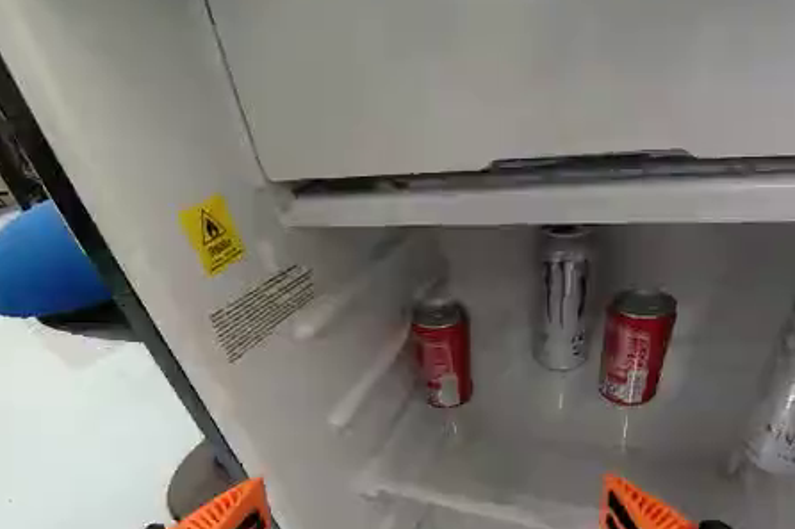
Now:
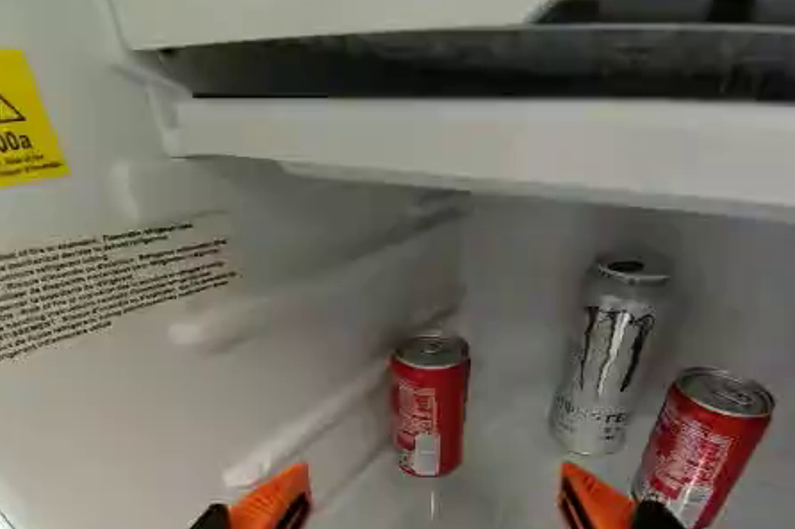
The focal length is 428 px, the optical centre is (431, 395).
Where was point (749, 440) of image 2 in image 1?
[665, 331]
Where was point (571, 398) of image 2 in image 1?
[545, 331]
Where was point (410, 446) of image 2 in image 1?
[437, 386]
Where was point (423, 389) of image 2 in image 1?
[438, 343]
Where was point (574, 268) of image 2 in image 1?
[530, 231]
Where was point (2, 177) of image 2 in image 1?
[224, 263]
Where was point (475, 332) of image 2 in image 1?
[463, 293]
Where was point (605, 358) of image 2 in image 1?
[562, 297]
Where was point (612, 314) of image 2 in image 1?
[561, 264]
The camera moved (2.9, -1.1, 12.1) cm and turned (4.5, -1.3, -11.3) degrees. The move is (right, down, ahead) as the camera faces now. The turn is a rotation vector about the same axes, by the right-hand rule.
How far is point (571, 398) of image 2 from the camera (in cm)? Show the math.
Same point in image 1: (545, 331)
Lens distortion: small
Corrected for the turn = (545, 331) rotated by (-4.5, 1.3, 11.3) degrees = (562, 389)
Parallax in x = 562 − 571 = -9 px, too small to triangulate
Estimated depth ≈ 33.8 cm
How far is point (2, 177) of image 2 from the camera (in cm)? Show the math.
Same point in image 1: (224, 263)
Lens distortion: too large to triangulate
Estimated depth ≈ 11.7 cm
